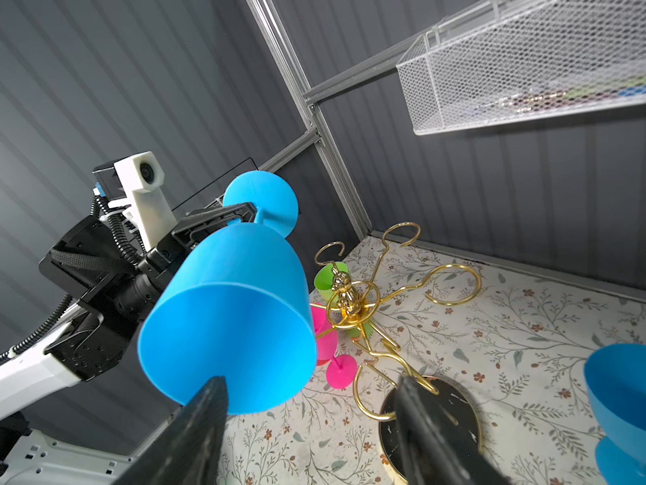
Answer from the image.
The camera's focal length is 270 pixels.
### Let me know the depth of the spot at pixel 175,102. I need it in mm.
633

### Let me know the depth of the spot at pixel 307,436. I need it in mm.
537

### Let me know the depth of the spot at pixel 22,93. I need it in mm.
492

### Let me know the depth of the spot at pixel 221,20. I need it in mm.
657

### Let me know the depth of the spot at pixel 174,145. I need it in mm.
648

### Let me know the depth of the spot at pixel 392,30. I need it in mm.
510

